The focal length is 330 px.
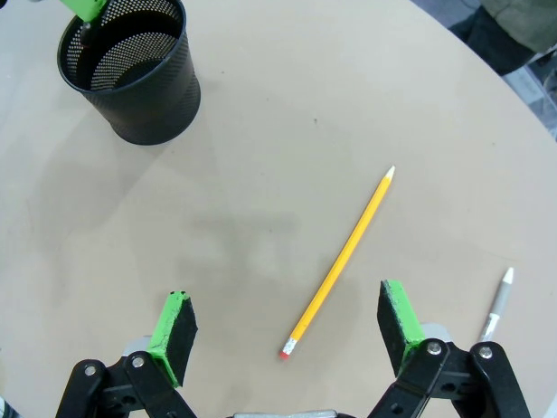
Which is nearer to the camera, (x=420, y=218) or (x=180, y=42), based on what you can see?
(x=180, y=42)

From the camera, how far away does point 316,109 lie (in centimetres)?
26.4

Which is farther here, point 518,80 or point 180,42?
point 518,80

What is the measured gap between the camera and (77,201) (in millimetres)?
230

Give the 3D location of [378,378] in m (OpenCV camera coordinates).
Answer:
(0.086, 0.145, 0.246)

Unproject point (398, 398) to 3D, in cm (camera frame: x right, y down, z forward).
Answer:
(3.0, 4.7, 6.8)

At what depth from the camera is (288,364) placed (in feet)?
0.78

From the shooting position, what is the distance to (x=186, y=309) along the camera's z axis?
12.5 cm

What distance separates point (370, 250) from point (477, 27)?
788 millimetres

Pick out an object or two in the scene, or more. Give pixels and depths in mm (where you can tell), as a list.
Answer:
- pen holder (131, 76)
- orange pencil (345, 257): 249 mm

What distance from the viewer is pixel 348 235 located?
0.839ft

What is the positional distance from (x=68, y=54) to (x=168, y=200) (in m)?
0.13

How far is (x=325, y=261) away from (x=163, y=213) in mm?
130

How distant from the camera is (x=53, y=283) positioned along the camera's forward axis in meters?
0.22

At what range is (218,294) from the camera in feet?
0.78

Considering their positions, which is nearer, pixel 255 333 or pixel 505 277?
pixel 255 333

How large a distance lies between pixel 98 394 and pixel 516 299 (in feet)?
1.21

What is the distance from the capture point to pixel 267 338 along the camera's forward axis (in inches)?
9.37
